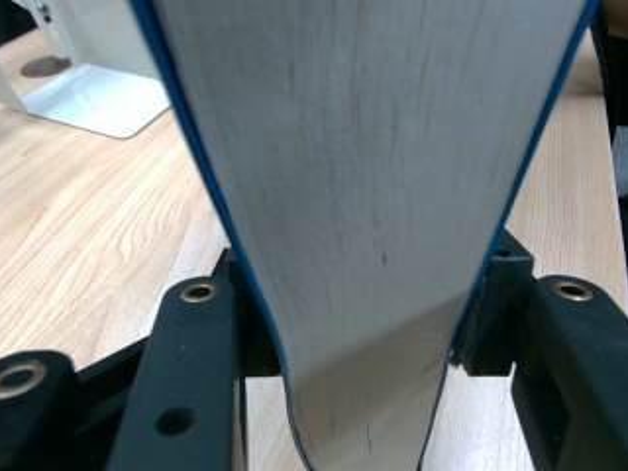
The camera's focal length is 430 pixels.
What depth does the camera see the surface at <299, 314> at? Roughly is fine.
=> 3 in
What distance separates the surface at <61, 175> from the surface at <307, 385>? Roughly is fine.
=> 12 in
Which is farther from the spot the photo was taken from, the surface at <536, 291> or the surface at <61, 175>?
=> The surface at <61, 175>
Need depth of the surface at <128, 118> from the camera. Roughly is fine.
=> 14 in
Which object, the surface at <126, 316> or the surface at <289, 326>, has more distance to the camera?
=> The surface at <126, 316>
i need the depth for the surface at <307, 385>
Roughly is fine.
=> 3 in
